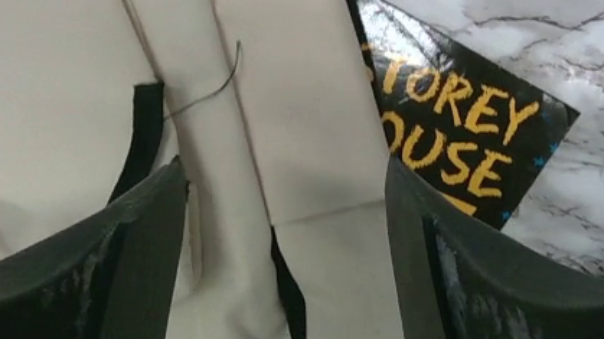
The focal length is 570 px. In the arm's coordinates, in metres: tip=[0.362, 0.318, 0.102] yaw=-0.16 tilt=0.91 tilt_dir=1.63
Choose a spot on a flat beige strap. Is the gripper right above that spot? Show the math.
Flat beige strap: at (277, 45)
Where the gripper would land: (322, 166)
Offset right in the picture ≈ -0.016 m
Offset up in the picture ≈ 0.040 m
Picture right, in the arm's axes = (cos(yaw), sin(yaw)) = (cos(-0.16), sin(-0.16)) = (0.987, -0.159)
Picture up, in the arm's axes = (-sin(yaw), cos(yaw)) = (0.159, 0.987)
Move = offset right × picture right + offset up × picture up = -0.016 × (0.987, -0.159) + 0.040 × (0.159, 0.987) = (-0.009, 0.042) m
New position = tip + move = (0.362, 0.318) + (-0.009, 0.042) = (0.353, 0.360) m
Distance to move = √((-0.009)² + 0.042²) = 0.043 m
Lined up (within 0.02 m)? 0.043 ≥ 0.02, so no
